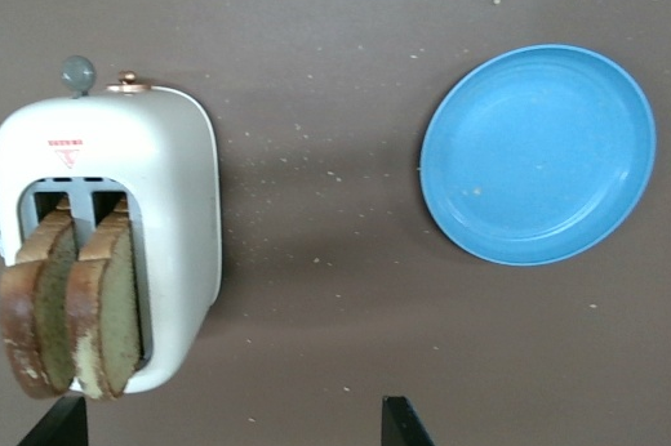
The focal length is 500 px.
<question>For the blue plate at 537,155 to come early in a sideways sweep across the picture, which side should the sweep start on, right or left?</question>
<answer>right</answer>
<question>Someone who gets it wrong says the slice at 101,295 is on which side of the gripper in the camera view, right or left?</question>
<answer>right</answer>
<question>If I crop the image to keep only what lies left of the gripper, will the slice at 101,295 still be in the crop?</question>
<answer>yes</answer>
